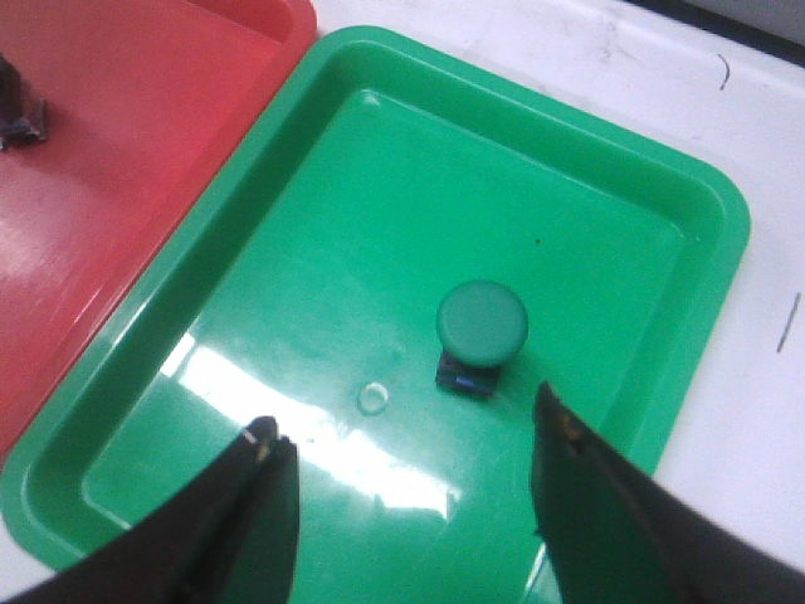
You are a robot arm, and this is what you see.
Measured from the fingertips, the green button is 0.14 m away.
